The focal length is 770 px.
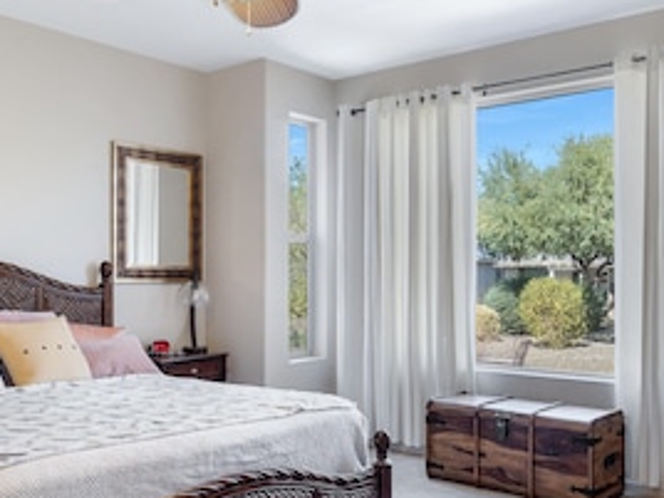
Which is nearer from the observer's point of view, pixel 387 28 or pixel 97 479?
pixel 97 479

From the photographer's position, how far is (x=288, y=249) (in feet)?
18.2

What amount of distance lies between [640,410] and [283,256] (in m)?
2.45

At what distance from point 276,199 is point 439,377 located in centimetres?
164

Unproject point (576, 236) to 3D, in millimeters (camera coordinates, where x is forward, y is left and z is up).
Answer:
(4951, -1525, 67)

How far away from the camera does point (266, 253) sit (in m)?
5.25

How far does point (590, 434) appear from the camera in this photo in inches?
161

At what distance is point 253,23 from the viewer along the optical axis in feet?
10.6

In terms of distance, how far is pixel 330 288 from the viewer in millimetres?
5771

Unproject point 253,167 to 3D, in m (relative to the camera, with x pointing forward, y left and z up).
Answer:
(5.34, 0.55, 0.55)

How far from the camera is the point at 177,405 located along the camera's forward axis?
3310 millimetres

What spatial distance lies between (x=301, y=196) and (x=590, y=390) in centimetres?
241

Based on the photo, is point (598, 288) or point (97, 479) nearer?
point (97, 479)

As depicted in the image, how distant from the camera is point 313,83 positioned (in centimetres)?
572

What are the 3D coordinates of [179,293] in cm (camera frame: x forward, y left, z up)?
(543, 109, -32)

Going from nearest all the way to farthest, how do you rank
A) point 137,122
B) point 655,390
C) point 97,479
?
point 97,479 → point 655,390 → point 137,122

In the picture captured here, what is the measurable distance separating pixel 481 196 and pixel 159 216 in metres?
2.20

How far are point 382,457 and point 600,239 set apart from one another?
222 cm

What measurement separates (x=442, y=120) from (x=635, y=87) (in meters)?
1.21

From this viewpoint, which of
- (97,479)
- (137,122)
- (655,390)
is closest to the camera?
(97,479)

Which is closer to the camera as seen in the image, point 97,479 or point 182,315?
point 97,479

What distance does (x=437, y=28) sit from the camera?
4748 millimetres

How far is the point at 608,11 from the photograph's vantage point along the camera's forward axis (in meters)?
4.51
